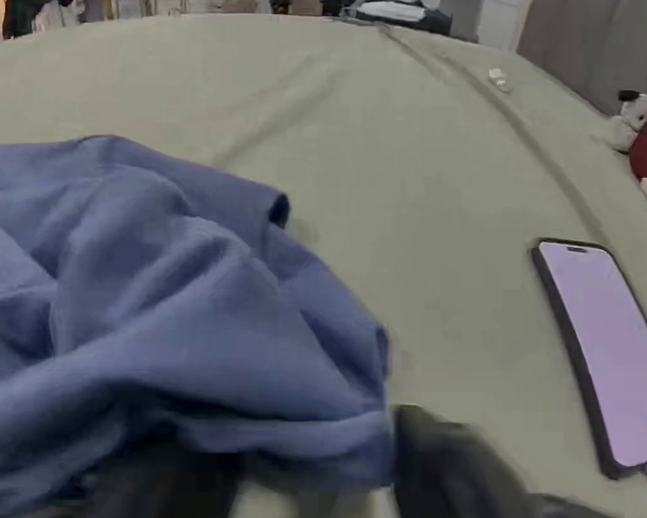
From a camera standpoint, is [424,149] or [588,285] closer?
[588,285]

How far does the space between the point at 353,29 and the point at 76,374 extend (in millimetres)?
774

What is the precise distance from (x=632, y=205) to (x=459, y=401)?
1.065 feet

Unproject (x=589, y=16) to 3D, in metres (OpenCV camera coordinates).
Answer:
(0.535, -0.478, 0.485)

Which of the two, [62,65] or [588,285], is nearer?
[588,285]

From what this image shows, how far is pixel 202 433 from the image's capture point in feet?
0.279

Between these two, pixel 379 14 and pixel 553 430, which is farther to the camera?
pixel 379 14

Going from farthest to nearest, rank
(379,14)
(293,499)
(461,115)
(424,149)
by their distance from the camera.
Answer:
(379,14), (461,115), (424,149), (293,499)

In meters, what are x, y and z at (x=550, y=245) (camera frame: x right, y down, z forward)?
(0.156, -0.008, 0.218)

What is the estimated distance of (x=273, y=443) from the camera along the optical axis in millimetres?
88

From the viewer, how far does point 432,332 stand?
171 mm

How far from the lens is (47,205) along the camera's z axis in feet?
0.475

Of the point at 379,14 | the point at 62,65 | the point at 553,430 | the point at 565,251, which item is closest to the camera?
the point at 553,430

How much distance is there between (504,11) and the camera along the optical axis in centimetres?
210.3

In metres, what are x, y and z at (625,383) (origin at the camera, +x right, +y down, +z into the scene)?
(0.168, 0.070, 0.148)

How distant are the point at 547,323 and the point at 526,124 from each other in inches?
11.92

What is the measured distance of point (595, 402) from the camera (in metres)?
0.144

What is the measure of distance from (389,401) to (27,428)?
13.2 centimetres

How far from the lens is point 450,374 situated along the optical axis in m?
0.156

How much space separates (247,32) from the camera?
1.810ft

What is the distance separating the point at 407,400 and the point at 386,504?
0.150 ft

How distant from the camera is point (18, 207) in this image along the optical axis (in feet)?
0.471

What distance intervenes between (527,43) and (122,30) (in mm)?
946
